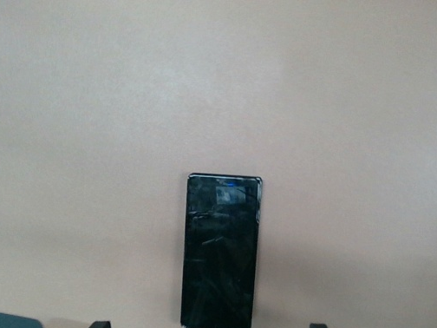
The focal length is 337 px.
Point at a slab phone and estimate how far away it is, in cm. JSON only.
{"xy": [221, 252], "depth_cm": 32.8}
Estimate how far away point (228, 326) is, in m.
0.341
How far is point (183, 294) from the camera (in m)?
0.335
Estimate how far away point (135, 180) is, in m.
0.328
